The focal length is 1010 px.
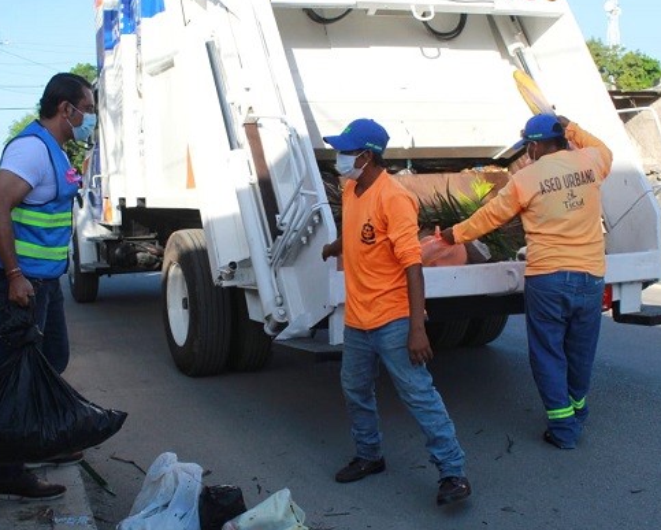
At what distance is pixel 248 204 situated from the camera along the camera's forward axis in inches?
225

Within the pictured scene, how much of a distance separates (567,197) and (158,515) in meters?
2.56

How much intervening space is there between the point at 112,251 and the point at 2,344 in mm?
5791

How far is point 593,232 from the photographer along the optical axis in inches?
204

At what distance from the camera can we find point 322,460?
5198mm

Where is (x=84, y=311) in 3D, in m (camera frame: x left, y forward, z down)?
(2.76, 11.22, 0.52)

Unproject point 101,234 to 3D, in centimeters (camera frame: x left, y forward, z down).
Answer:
(229, 1001, -30)

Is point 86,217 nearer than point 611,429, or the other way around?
point 611,429

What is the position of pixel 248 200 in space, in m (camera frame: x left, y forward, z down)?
(0.47, 5.71, -0.37)

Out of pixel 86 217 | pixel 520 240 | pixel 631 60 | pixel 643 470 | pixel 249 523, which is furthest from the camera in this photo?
pixel 631 60

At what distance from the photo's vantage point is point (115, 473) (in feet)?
16.5

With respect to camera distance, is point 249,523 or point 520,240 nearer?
point 249,523

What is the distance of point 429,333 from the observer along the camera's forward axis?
7626 mm

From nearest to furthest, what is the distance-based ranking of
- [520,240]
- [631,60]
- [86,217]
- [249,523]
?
[249,523], [520,240], [86,217], [631,60]

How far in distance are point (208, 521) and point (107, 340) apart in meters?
5.41

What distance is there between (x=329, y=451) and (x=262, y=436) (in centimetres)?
53

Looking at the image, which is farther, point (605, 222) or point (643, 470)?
point (605, 222)

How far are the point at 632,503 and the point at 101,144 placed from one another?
20.6 feet

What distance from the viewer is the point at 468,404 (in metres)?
6.22

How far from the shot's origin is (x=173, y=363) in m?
7.83

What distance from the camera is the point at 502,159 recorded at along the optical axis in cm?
681

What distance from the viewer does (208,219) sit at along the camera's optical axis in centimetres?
615

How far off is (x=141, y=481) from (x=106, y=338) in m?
4.47
